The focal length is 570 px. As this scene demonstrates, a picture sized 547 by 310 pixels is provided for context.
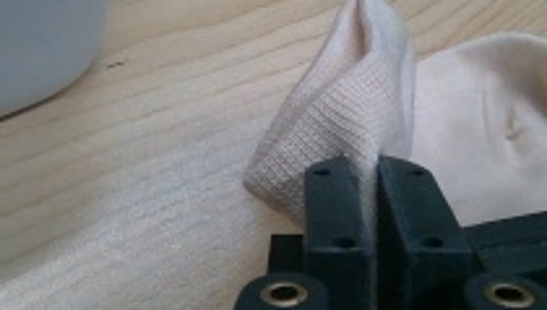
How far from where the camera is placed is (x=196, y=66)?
0.635 ft

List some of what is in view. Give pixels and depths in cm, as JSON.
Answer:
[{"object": "sock", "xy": [485, 121], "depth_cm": 19.3}]

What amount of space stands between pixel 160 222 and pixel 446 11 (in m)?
0.168

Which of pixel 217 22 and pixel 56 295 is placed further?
pixel 217 22

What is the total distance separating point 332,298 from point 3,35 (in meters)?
0.102

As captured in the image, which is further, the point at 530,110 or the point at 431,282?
the point at 530,110

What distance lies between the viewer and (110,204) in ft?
0.515

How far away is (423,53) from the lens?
9.13 inches

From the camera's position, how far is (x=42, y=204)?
0.152 metres

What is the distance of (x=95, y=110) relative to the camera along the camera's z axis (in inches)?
6.81

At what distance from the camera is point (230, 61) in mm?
200

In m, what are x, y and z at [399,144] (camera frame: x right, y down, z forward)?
(0.026, -0.002, 0.117)

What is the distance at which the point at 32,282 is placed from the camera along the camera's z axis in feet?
0.459

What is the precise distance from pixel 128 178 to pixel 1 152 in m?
0.034

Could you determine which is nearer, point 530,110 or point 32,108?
point 32,108

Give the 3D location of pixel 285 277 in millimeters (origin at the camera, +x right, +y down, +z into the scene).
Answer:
(2, 16, 74)

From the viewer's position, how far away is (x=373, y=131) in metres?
0.111

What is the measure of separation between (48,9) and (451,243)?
10.9 cm
